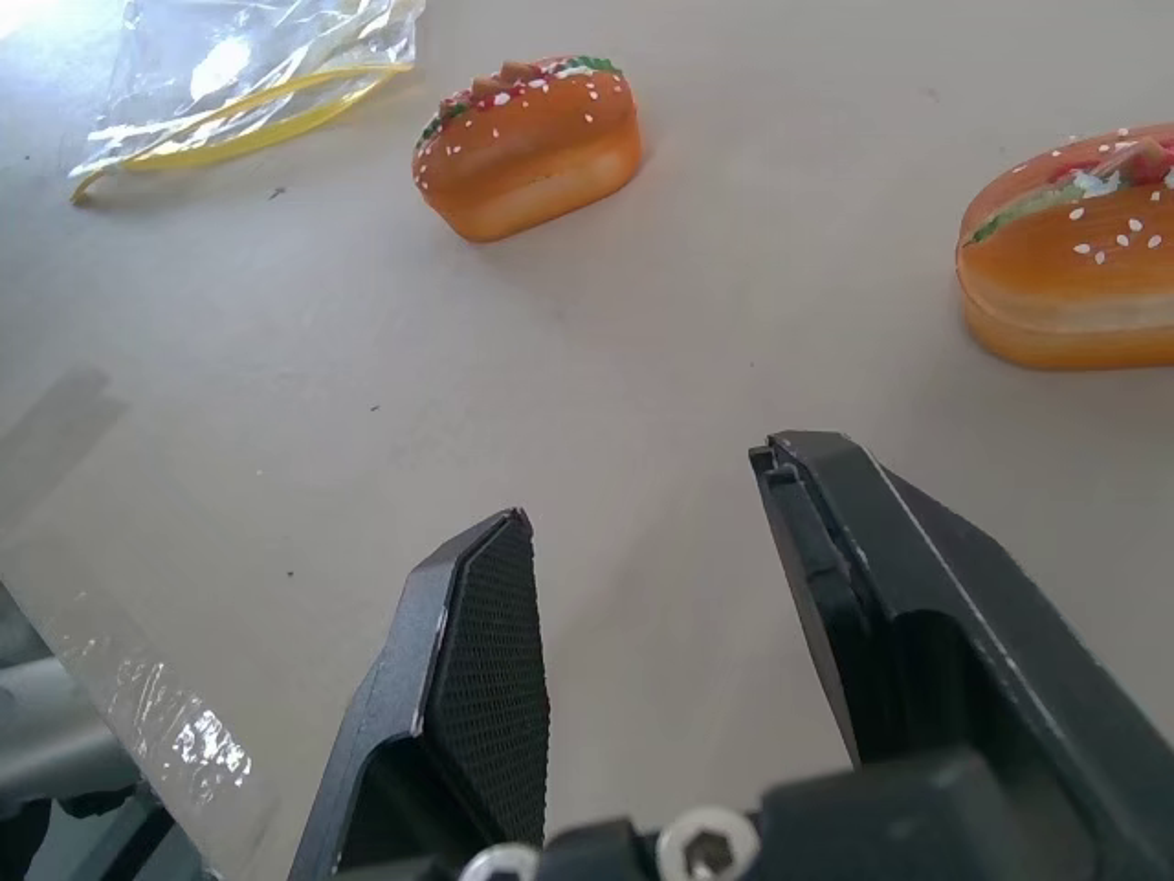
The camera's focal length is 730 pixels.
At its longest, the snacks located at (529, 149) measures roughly 2.9 in.
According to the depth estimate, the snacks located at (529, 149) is 8.6 in from the camera.
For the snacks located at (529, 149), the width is 1.8 in.
